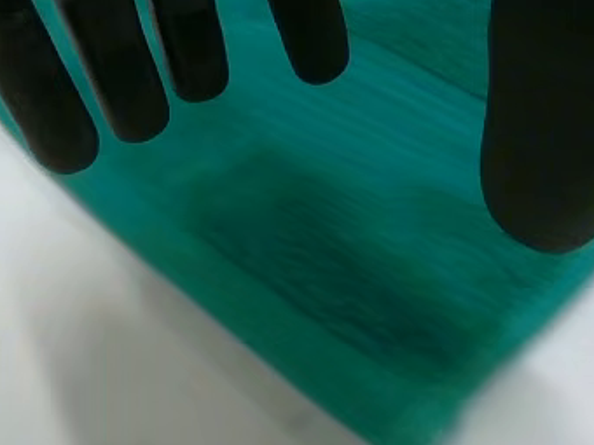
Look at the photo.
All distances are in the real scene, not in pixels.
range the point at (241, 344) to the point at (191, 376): 1.5cm.
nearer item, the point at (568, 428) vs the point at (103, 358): The point at (568, 428).
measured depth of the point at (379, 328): 17.2cm.
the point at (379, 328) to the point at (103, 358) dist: 8.0cm.
